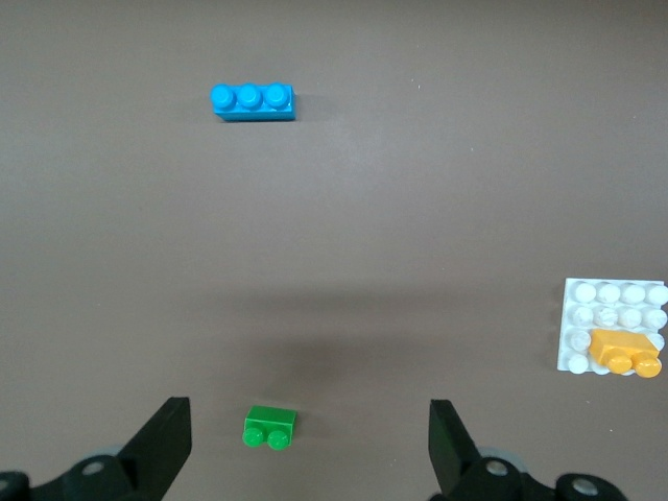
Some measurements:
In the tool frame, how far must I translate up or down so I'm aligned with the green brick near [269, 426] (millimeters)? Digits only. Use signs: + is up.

-189

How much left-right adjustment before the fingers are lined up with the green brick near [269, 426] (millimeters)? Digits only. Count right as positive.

-77

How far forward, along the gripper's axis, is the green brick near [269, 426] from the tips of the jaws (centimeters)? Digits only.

33.9

